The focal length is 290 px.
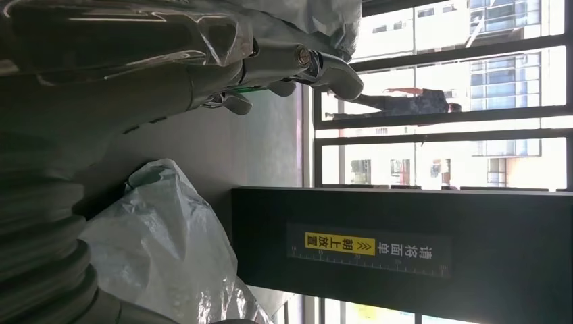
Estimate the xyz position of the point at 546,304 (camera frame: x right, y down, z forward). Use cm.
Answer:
(24.5, 13.2, 27.3)

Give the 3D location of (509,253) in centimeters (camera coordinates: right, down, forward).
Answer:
(21.9, 8.8, 28.5)

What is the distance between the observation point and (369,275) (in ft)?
1.11

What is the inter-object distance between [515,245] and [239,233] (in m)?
0.32

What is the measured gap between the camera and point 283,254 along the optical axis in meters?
0.39

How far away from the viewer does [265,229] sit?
398mm

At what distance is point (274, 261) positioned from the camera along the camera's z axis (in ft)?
1.29

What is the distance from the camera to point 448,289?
305 millimetres

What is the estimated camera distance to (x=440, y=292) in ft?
1.01

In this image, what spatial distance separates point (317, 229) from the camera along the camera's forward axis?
0.37m

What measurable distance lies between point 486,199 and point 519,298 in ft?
0.32

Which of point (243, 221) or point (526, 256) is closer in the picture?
point (526, 256)

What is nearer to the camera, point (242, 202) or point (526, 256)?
point (526, 256)

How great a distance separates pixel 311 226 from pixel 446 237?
15.1 centimetres

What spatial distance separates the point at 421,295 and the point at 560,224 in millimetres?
147

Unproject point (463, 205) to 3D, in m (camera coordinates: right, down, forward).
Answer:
(0.183, 0.043, 0.301)

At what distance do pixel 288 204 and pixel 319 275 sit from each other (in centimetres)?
9.6

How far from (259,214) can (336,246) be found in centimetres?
11.2

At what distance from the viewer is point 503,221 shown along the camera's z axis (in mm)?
287

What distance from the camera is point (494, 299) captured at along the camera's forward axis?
0.29 m
